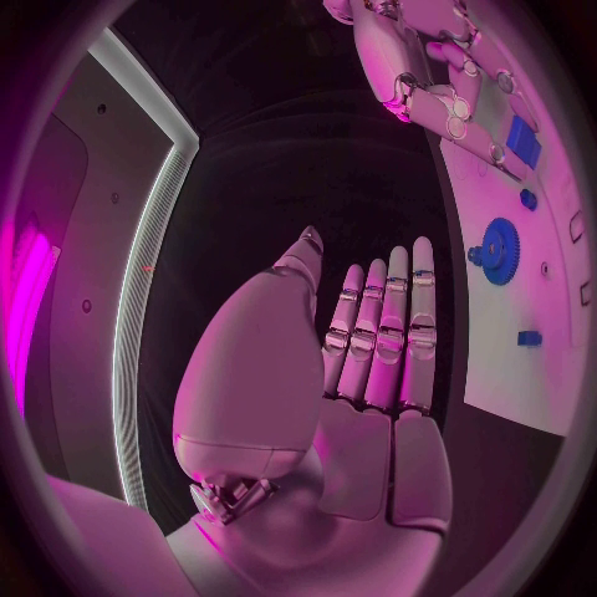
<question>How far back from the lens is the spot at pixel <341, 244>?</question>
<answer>57.5 cm</answer>
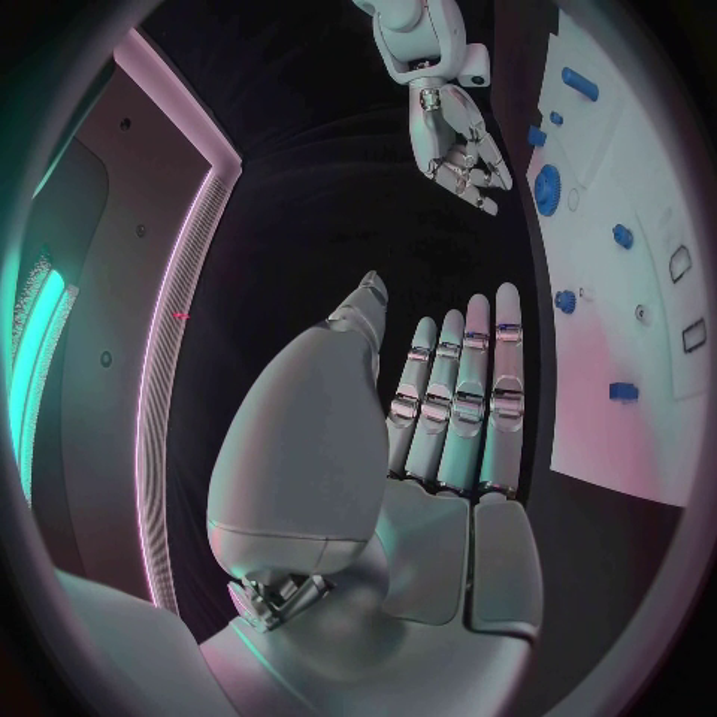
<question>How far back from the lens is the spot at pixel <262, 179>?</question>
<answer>100.3 cm</answer>
